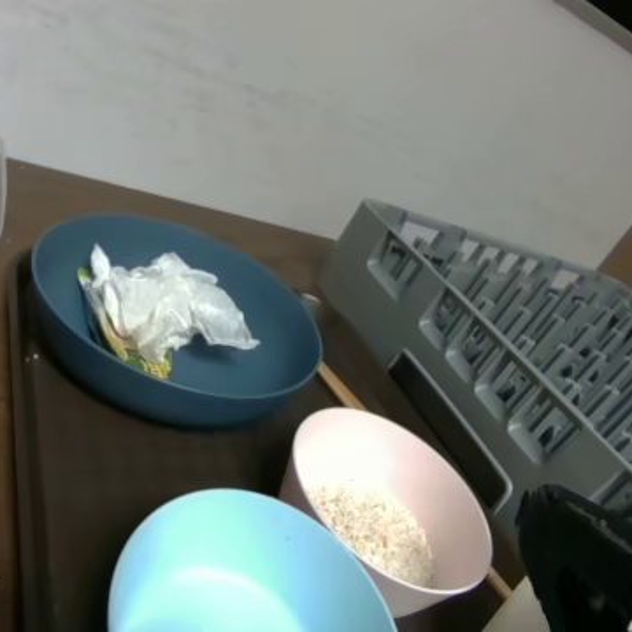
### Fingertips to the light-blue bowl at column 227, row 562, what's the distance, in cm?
18.8 centimetres.

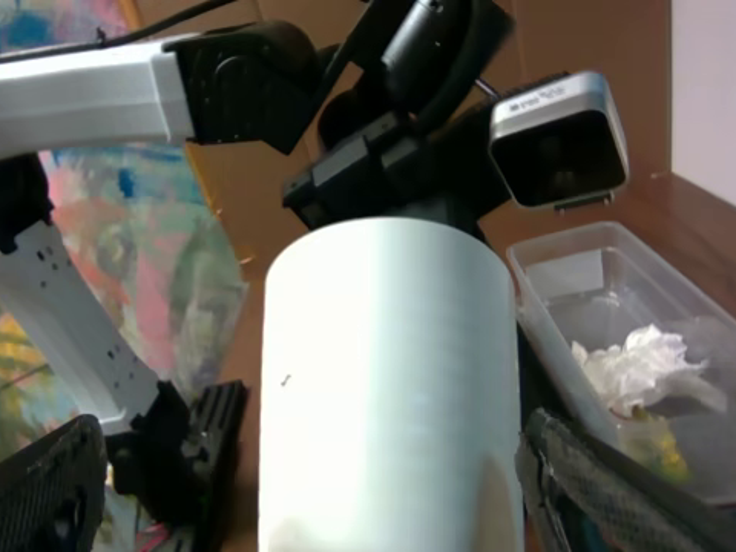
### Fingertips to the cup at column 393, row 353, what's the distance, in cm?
3.2 centimetres.

